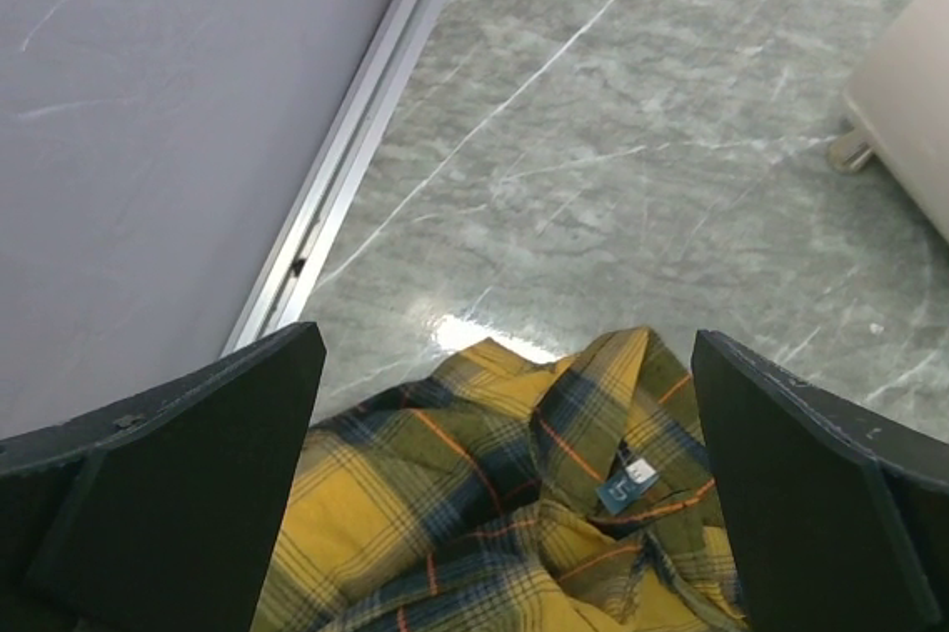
[request] To get my fingers lined up with the yellow-black plaid cloth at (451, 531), which way and how far do I move sideways?
(a) left 3.2 centimeters (b) right 3.2 centimeters
[reply] a
[request] find the forward offset of the yellow-black plaid cloth from the fingertips along the approach axis
[reply] 1.6 centimeters
